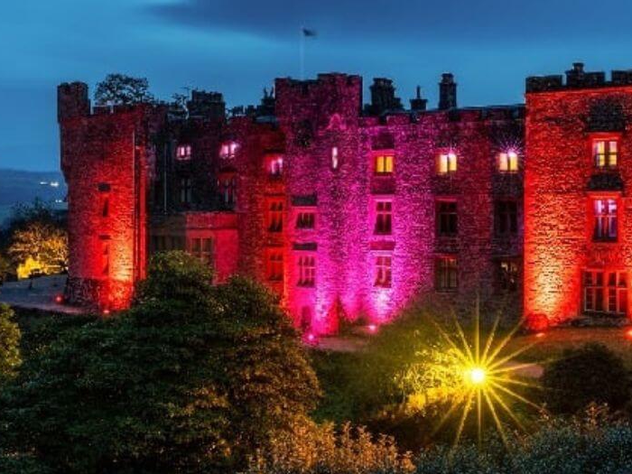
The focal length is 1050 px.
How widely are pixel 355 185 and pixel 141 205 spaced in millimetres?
11337

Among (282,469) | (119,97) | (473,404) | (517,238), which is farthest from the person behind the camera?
(119,97)

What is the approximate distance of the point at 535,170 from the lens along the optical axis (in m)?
38.6

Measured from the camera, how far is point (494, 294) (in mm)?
41719

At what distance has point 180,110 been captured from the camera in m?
58.8

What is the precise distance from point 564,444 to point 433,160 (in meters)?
24.9

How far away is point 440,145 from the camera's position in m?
42.6

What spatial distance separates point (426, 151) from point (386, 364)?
11358 millimetres

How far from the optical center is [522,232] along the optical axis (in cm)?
4075

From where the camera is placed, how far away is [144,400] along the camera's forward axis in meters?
24.6

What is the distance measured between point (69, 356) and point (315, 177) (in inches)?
842

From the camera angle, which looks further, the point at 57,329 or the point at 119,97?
the point at 119,97

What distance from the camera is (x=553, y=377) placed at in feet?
102

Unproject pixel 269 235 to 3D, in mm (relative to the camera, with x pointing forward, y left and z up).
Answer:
(47608, 2118, 84)

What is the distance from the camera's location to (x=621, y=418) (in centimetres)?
2860

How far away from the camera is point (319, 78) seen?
4553 centimetres

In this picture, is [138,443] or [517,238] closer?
[138,443]

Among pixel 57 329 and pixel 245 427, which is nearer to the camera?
pixel 245 427

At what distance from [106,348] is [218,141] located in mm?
25153

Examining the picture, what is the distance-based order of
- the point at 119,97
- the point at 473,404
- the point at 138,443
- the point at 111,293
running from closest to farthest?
the point at 138,443 → the point at 473,404 → the point at 111,293 → the point at 119,97

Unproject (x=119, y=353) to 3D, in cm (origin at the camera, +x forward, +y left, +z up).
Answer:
(2563, 481, -285)

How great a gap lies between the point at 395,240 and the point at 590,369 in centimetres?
1459

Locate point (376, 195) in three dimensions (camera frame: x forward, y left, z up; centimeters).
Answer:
(4441, -258, 176)
